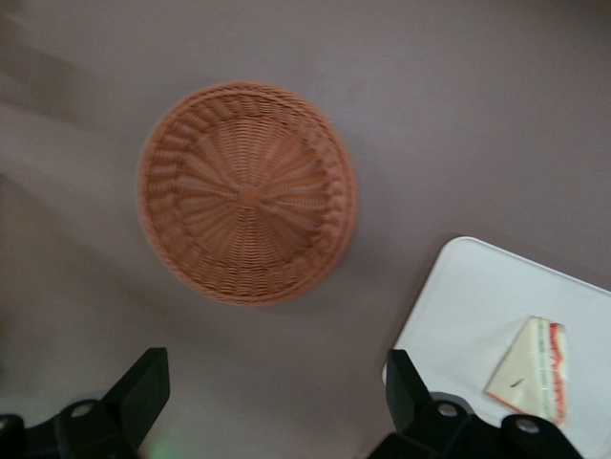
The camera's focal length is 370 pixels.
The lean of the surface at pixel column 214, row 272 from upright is 38 deg.
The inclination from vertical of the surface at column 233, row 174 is 86 deg.
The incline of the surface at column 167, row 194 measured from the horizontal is 46 deg.
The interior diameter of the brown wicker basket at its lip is 276 mm.
